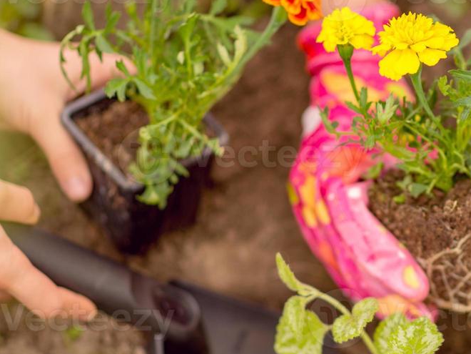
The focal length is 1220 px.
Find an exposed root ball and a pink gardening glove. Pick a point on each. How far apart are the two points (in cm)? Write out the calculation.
Exposed root ball: at (454, 236), depth ≈ 70.6 cm
Pink gardening glove: at (340, 186), depth ≈ 73.1 cm
Difference across the image ≈ 7.3 cm
Depth difference = 73.1 - 70.6 = 2.5 cm
Straight-line distance = √(difference across the image² + depth difference²) = √(7.3² + 2.5²) = 7.7 cm
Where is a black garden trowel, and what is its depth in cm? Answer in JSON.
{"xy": [185, 327], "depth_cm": 77.8}
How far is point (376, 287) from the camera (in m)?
0.732
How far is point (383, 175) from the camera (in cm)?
73.6
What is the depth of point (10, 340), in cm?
79.1
